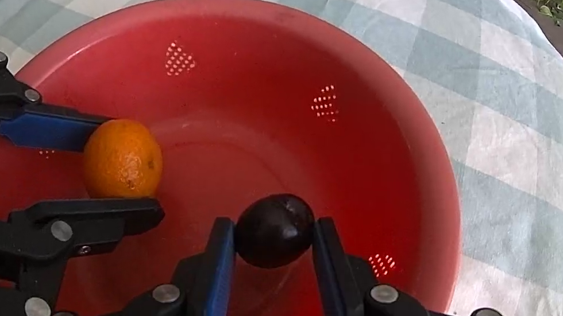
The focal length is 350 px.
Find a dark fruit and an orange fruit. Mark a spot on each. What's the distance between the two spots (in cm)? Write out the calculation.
Dark fruit: pixel (272, 234), depth ≈ 11.2 cm
Orange fruit: pixel (122, 159), depth ≈ 12.3 cm
Difference in the image plane ≈ 6.1 cm
Depth difference = 12.3 − 11.2 = 1.1 cm
Distance = √(difference in the image plane² + depth difference²) = √(6.1² + 1.1²) = 6.2 cm
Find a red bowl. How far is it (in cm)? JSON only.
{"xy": [257, 97], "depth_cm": 17.8}
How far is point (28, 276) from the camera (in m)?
0.073
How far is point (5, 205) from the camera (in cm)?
11.7
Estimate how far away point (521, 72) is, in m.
0.224
